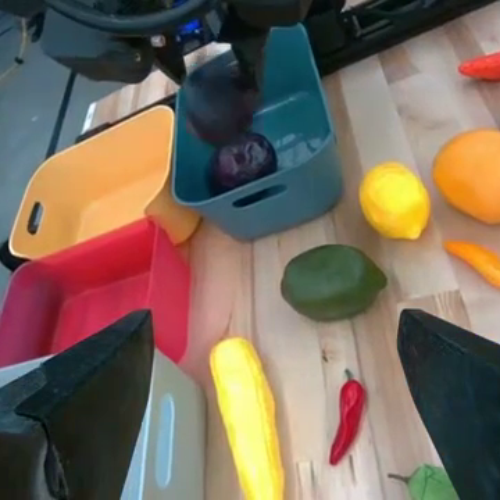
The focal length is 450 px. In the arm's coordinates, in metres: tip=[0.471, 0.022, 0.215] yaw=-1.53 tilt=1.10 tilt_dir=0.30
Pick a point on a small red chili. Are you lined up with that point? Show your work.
Small red chili: pixel (349, 414)
Where the gripper would land if lowered straight down: (423, 499)
Offset right in the picture ≈ -0.032 m
Offset up in the picture ≈ 0.051 m
Picture right, in the arm's axes = (cos(yaw), sin(yaw)) = (cos(-1.53), sin(-1.53)) = (0.041, -0.999)
Picture up, in the arm's axes = (-sin(yaw), cos(yaw)) = (0.999, 0.041)
Move = offset right × picture right + offset up × picture up = -0.032 × (0.041, -0.999) + 0.051 × (0.999, 0.041) = (0.050, 0.034) m
Goal = tip + move = (0.471, 0.022) + (0.050, 0.034) = (0.521, 0.056) m
Distance to move = √(0.050² + 0.034²) = 0.060 m
Lined up (within 0.02 m)? 0.060 ≥ 0.02, so no
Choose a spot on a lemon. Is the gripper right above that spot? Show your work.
Lemon: pixel (395, 199)
Where the gripper would land if lowered straight down: (423, 499)
Offset right in the picture ≈ 0.036 m, ignoring height (the point only appears left of the landing spot because of the viewpoint)
Offset up in the picture ≈ 0.186 m
Picture right, in the arm's axes = (cos(yaw), sin(yaw)) = (cos(-1.53), sin(-1.53)) = (0.041, -0.999)
Picture up, in the arm's axes = (-sin(yaw), cos(yaw)) = (0.999, 0.041)
Move = offset right × picture right + offset up × picture up = 0.036 × (0.041, -0.999) + 0.186 × (0.999, 0.041) = (0.187, -0.028) m
Goal = tip + move = (0.471, 0.022) + (0.187, -0.028) = (0.658, -0.006) m
Distance to move = √(0.187² + (-0.028)²) = 0.189 m
Lined up (within 0.02 m)? 0.189 ≥ 0.02, so no
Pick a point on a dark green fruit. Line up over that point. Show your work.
Dark green fruit: pixel (334, 279)
Where the gripper would land if lowered straight down: (423, 499)
Offset right in the picture ≈ -0.020 m
Offset up in the picture ≈ 0.134 m
Picture right, in the arm's axes = (cos(yaw), sin(yaw)) = (cos(-1.53), sin(-1.53)) = (0.041, -0.999)
Picture up, in the arm's axes = (-sin(yaw), cos(yaw)) = (0.999, 0.041)
Move = offset right × picture right + offset up × picture up = -0.020 × (0.041, -0.999) + 0.134 × (0.999, 0.041) = (0.133, 0.025) m
Goal = tip + move = (0.471, 0.022) + (0.133, 0.025) = (0.604, 0.047) m
Distance to move = √(0.133² + 0.025²) = 0.135 m
Lined up before moving (within 0.02 m)? 0.135 ≥ 0.02, so no
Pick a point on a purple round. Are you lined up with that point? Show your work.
Purple round: pixel (242, 160)
Where the gripper would land if lowered straight down: (423, 499)
Offset right in the picture ≈ -0.080 m
Offset up in the picture ≈ 0.278 m
Picture right, in the arm's axes = (cos(yaw), sin(yaw)) = (cos(-1.53), sin(-1.53)) = (0.041, -0.999)
Picture up, in the arm's axes = (-sin(yaw), cos(yaw)) = (0.999, 0.041)
Move = offset right × picture right + offset up × picture up = -0.080 × (0.041, -0.999) + 0.278 × (0.999, 0.041) = (0.274, 0.091) m
Goal = tip + move = (0.471, 0.022) + (0.274, 0.091) = (0.745, 0.113) m
Distance to move = √(0.274² + 0.091²) = 0.289 m
Lined up (within 0.02 m)? 0.289 ≥ 0.02, so no
